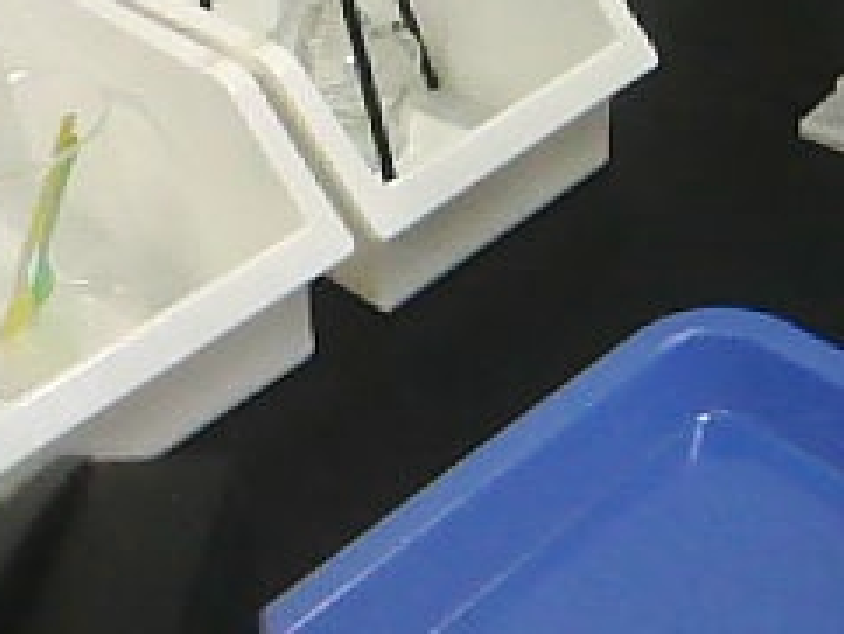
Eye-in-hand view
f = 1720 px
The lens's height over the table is 16.5 inches.
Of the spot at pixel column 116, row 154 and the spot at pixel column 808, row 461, the spot at pixel column 116, row 154 is higher.
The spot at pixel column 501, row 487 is 1.1 inches above the table.
